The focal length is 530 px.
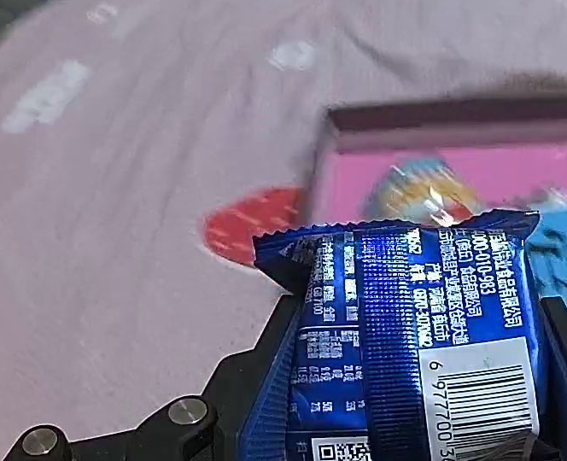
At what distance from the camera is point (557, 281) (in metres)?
0.200

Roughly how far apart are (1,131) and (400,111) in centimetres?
31.0

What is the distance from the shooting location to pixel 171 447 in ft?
0.251

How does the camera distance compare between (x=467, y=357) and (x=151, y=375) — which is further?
(x=151, y=375)

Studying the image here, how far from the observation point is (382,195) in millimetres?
200

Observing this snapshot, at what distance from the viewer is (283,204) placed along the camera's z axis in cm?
26.6

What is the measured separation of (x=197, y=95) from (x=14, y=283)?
173mm

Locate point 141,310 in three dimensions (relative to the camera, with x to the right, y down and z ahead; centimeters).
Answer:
(-6.6, 3.7, 23.4)

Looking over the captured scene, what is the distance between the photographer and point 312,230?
12.1 centimetres

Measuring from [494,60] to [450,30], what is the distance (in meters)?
0.055

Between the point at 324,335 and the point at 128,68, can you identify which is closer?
the point at 324,335

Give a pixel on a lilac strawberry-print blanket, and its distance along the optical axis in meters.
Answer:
(179,116), 0.334 meters

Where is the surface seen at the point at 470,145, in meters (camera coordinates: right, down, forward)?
(0.098, -0.045, 0.265)

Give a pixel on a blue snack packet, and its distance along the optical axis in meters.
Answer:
(410, 356), 0.099 meters

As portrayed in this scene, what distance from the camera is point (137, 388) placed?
0.676 ft

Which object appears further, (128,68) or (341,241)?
(128,68)

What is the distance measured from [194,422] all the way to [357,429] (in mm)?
32

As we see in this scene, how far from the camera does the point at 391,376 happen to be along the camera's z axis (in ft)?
0.322

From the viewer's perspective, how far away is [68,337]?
0.751 feet
